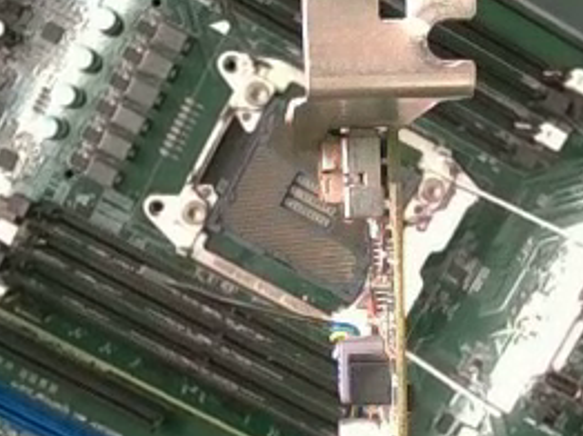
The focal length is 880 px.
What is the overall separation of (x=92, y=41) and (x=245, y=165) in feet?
0.220

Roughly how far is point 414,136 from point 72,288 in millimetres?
131

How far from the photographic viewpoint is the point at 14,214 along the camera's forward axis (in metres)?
0.291

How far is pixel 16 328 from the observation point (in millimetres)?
311

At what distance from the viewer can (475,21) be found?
306mm

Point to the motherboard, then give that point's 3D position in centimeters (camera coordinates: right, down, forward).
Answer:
[43, 185], at (-8.6, -1.1, 30.9)

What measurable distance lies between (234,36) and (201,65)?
1.5 cm

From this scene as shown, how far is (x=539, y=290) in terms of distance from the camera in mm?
315

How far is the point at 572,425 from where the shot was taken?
317 millimetres

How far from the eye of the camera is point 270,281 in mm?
311

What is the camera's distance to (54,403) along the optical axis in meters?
0.314

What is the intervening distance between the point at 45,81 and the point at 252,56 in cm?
7.2

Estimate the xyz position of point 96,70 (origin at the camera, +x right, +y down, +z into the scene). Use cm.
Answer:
(-6.6, -5.0, 30.5)

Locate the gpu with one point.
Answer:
(366, 294)

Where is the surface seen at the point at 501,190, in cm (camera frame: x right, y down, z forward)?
(7.5, -1.0, 31.2)

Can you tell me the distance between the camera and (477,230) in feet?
1.029
